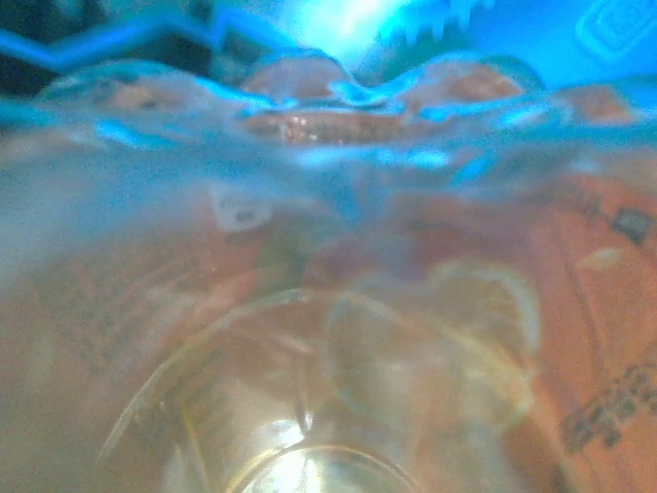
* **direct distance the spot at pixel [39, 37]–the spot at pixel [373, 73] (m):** 0.410
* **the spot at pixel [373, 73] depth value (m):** 0.558
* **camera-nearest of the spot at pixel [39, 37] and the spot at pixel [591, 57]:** spot at pixel [39, 37]
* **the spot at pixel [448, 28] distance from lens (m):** 0.525
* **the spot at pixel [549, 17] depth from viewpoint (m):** 0.535
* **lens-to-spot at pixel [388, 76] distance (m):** 0.565
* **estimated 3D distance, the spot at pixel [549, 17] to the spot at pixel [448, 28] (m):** 0.143
